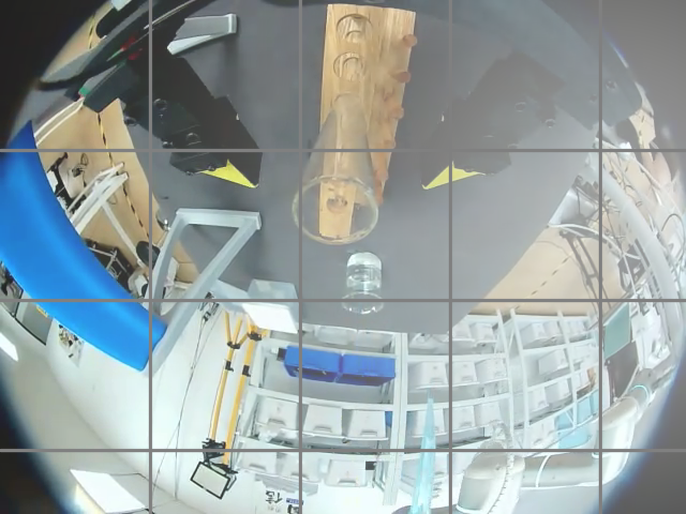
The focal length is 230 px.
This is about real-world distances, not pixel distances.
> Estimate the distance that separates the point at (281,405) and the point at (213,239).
4.7 feet
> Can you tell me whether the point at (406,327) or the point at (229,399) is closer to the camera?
The point at (406,327)
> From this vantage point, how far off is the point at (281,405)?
4.4 feet
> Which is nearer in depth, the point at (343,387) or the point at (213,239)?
The point at (213,239)
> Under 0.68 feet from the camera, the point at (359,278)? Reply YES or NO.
NO
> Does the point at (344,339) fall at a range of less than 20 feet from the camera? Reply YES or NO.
YES
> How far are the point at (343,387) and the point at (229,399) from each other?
3.7 feet
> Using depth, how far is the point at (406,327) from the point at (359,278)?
1.1 feet
